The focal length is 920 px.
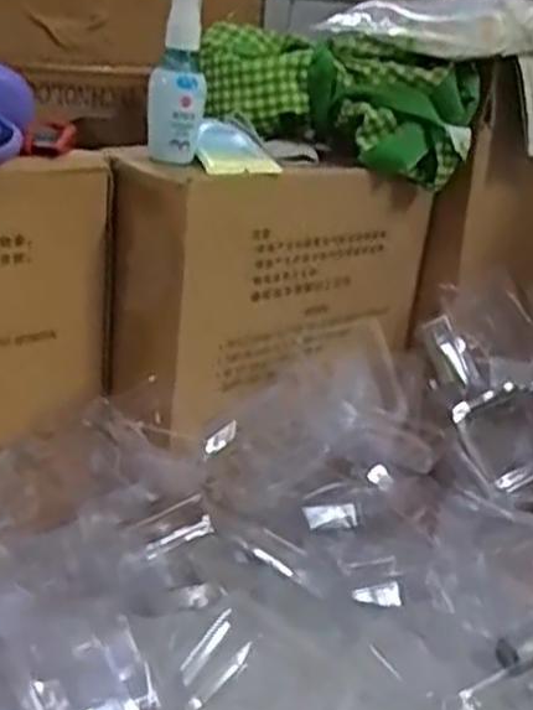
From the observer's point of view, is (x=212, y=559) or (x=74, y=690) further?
(x=212, y=559)

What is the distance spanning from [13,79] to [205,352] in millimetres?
220

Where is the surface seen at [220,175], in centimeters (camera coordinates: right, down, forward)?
(-3.2, -12.1, 62.7)

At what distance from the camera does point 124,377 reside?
0.655 m

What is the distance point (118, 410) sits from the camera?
2.082 feet

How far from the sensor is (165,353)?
63.7 cm

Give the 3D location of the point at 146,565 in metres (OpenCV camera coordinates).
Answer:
(-0.079, 0.140, 0.604)

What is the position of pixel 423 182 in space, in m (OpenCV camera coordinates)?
(0.124, -0.136, 0.741)

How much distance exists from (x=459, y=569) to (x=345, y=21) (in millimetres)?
448

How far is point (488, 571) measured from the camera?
25.48 inches

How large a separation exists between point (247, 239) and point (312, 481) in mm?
176

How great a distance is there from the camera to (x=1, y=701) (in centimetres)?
46.6

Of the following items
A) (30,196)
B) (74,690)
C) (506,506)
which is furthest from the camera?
(506,506)

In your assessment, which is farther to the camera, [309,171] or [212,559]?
[309,171]

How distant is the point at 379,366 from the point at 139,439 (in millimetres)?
194

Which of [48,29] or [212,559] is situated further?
[48,29]

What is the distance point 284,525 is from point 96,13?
53.8 cm

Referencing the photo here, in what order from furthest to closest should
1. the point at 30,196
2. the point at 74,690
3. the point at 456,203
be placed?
the point at 456,203, the point at 30,196, the point at 74,690

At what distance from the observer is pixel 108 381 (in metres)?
0.663

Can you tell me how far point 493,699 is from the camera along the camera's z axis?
54.7 centimetres

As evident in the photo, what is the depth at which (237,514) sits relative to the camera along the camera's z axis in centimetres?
62.6

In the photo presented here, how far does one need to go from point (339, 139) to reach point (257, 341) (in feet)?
0.642

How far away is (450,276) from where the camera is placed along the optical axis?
0.800 m
